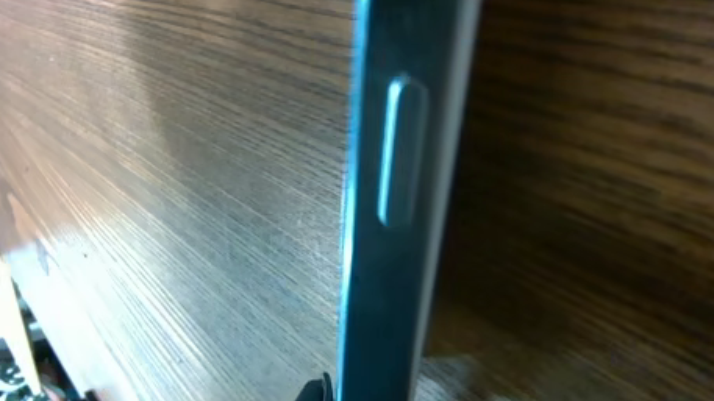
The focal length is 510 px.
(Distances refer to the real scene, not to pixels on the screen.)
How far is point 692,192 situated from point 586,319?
0.089ft

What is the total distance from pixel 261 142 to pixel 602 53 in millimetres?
95

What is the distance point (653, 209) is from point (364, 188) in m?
0.05

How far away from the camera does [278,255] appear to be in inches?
5.99

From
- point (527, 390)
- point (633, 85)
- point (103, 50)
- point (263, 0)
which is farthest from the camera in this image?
point (103, 50)

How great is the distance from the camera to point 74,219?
33.0 cm

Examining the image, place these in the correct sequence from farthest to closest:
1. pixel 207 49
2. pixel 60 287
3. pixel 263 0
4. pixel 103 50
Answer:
pixel 60 287
pixel 103 50
pixel 207 49
pixel 263 0

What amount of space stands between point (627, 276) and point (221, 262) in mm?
140

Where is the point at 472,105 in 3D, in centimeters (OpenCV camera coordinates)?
(2.1, -1.7, 9.1)

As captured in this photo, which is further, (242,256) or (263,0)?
(242,256)

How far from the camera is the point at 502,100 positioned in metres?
0.09

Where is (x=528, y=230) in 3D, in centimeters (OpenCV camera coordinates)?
(3.0, 0.5, 8.8)

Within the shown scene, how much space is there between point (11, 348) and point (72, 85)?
211.0 centimetres

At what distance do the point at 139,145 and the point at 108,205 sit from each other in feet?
0.24

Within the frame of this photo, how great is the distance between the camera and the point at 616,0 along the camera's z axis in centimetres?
7.0

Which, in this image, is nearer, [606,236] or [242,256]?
[606,236]

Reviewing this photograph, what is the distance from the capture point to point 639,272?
0.08 metres

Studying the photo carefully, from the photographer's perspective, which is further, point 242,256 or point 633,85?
point 242,256

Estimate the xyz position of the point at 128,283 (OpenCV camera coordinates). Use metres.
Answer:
(-0.124, 0.045, 0.274)

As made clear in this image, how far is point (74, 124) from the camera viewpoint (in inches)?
10.84

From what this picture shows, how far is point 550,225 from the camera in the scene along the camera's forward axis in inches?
3.35

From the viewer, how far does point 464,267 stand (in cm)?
10.1

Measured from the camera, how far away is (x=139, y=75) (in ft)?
0.64
